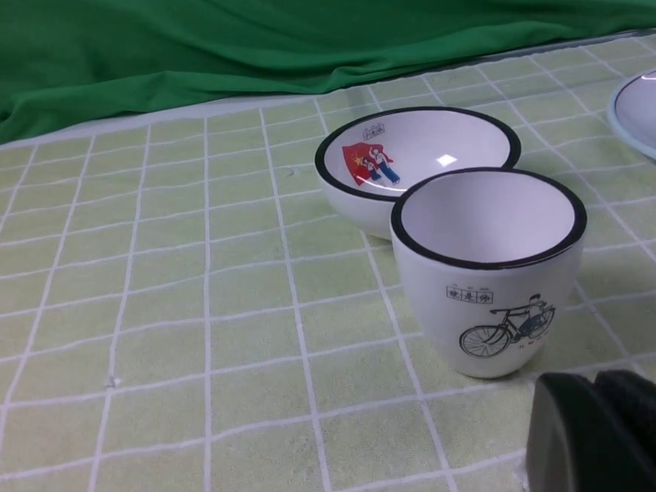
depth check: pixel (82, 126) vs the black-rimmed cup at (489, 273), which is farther pixel (82, 126)
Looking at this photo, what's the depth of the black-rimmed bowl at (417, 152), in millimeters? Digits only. 429
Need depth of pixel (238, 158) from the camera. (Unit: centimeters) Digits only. 52
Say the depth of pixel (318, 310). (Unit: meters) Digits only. 0.36
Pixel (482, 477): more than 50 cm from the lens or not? No
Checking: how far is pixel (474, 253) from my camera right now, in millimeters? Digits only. 316
